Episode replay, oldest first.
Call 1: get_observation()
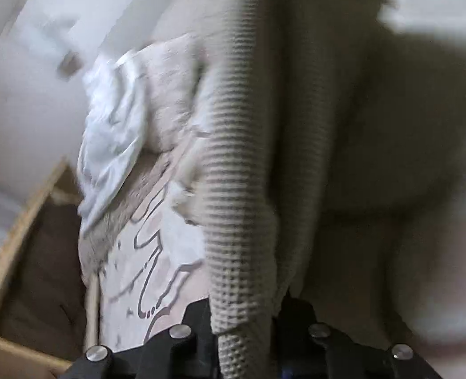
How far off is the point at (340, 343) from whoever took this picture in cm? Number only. 6.5
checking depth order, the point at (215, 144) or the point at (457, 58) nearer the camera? point at (215, 144)
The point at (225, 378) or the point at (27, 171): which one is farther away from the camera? point at (27, 171)
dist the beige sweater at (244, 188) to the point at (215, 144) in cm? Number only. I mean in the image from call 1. 1.3
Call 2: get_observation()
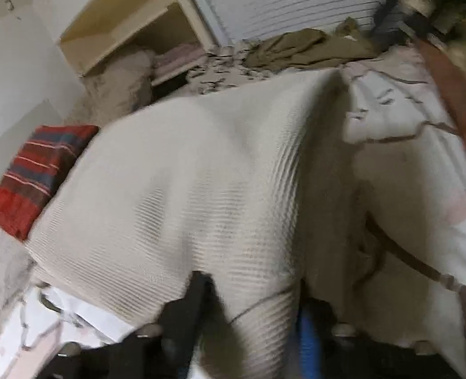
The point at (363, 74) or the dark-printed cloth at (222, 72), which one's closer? point at (363, 74)
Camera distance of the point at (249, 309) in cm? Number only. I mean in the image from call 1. 6.5
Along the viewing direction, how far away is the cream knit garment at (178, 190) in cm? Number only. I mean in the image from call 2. 16.5
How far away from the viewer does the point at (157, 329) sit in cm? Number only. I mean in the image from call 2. 7.5
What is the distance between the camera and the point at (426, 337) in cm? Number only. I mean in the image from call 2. 14.2
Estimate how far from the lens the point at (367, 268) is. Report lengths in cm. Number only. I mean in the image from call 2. 21.0
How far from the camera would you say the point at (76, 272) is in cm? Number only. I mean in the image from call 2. 16.2
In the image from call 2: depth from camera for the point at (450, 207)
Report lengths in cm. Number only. 19.9
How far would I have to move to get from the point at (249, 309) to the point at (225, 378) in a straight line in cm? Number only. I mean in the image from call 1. 2.3
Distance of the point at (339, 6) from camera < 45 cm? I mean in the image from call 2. No.
